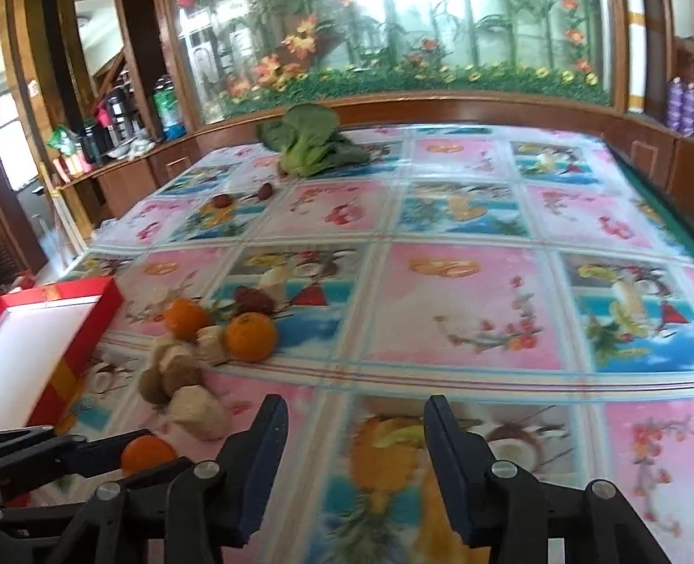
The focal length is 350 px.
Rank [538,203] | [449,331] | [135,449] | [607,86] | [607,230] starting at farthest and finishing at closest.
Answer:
[607,86], [538,203], [607,230], [449,331], [135,449]

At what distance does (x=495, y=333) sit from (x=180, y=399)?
0.19 m

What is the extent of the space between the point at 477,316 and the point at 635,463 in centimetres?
13.7

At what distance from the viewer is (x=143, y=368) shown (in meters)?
0.22

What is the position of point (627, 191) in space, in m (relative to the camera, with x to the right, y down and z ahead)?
(0.365, -0.129, 0.339)

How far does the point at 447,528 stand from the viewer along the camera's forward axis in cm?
11.7

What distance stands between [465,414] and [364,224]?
0.696ft

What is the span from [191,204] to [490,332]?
17.65 inches

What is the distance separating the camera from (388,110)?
1.15 m

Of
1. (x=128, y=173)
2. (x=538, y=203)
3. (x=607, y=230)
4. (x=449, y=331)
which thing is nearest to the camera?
(x=449, y=331)

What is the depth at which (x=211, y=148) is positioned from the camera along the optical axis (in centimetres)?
137.8

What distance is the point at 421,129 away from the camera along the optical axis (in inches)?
21.08

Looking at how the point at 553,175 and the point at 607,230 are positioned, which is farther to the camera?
the point at 553,175

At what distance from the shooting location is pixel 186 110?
1.29 m

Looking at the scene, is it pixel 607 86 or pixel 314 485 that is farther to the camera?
pixel 607 86

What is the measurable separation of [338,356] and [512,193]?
0.28m

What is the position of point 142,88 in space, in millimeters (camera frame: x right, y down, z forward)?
(-935, -912, 1225)

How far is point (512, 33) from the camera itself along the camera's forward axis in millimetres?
944

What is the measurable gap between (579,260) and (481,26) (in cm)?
120.7

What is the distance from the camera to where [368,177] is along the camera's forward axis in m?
0.43

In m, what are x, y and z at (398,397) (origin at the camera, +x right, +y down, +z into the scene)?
(0.028, 0.061, 0.178)

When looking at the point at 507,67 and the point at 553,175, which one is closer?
the point at 553,175

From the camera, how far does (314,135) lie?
435 millimetres
